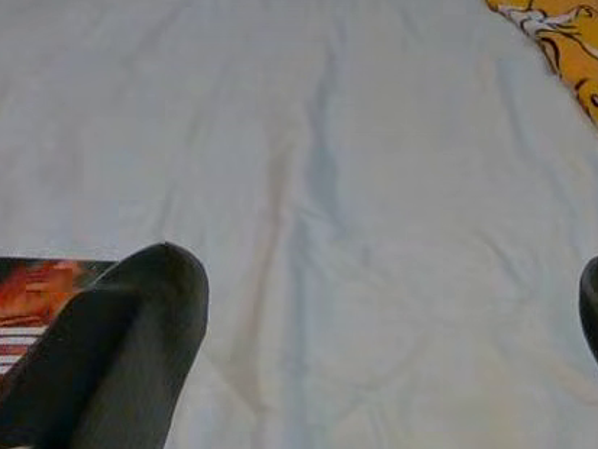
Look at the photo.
- How far into the scene is the spot at pixel [259, 414], counting from the camera (mm)? No need to be exact. Leave out the unit.
= 271
- Work out how far the spot at pixel [259, 414] is from the spot at pixel [487, 64]. Report lengths in mm. No need to be exact. Leave out the unit.
= 506
- Using depth, how far is the spot at pixel [99, 239] from the spot at pixel [507, 315] (mm)? No need to be exact. Leave out the unit.
= 246
- Camera-to-spot at pixel [99, 239] range (mm)? No need to be exact. Leave out the unit.
= 366
